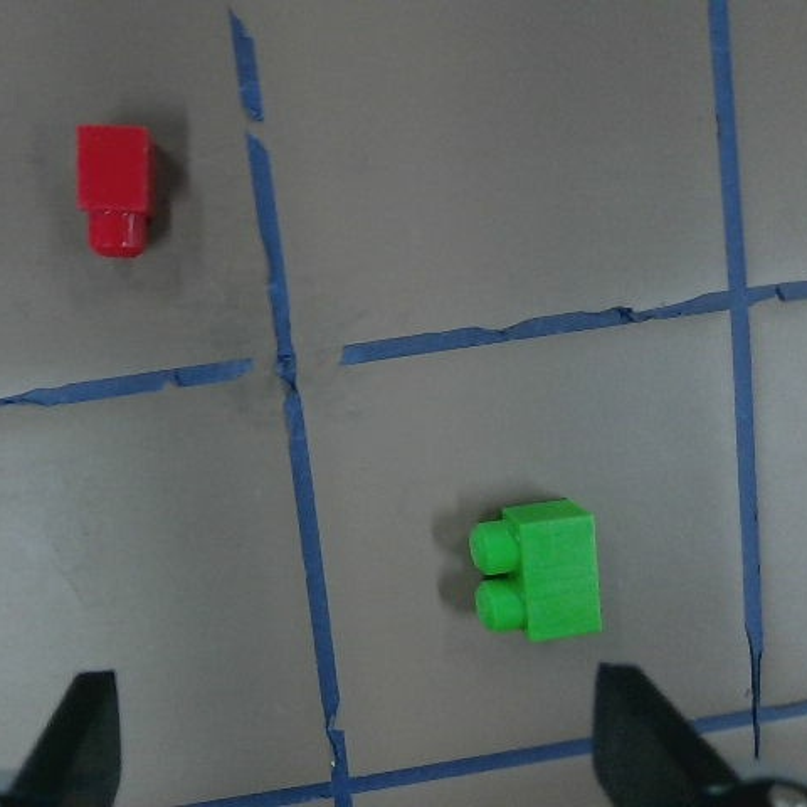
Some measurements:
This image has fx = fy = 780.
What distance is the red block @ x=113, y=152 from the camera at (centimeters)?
The camera is 35.1 centimeters from the red block @ x=113, y=152.
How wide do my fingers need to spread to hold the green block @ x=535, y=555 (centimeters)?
I'd put it at 5.8 centimeters.
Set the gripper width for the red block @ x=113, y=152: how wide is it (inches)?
Maybe 1.3 inches.
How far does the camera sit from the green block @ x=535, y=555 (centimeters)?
I'd estimate 38.7 centimeters.
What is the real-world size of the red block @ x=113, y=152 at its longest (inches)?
I'd guess 2.3 inches.
